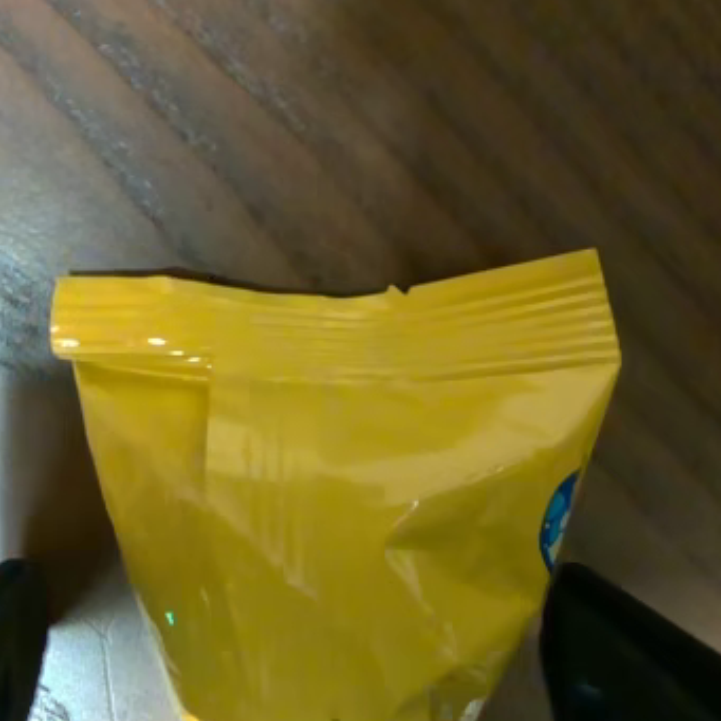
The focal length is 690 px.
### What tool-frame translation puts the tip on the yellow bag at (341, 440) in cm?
0.7 cm right, 3.2 cm up and 0.9 cm back

